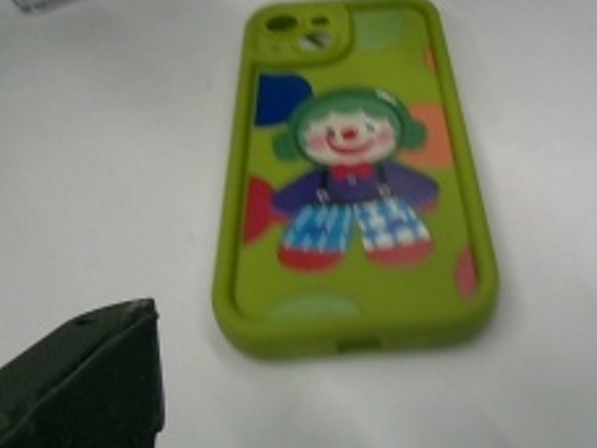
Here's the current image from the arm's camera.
> For a two-finger grasp, how wide is the green case?
(A) 7.3 centimeters (B) 14.5 centimeters
(A)
> What's the camera depth reading for the green case?
(A) 21.6 centimeters (B) 15.1 centimeters
(B)
